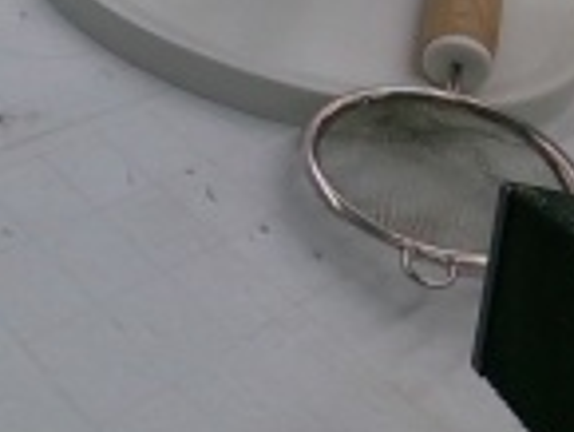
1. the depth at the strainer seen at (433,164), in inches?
10.3 in.
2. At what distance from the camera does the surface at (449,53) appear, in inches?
10.8 in.
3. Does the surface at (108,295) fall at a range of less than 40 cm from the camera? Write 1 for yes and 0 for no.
1
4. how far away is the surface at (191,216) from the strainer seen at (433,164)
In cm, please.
8.2 cm.
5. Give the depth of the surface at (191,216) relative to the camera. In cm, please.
21.3 cm.
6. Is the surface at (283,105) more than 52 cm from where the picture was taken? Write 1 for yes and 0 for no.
0
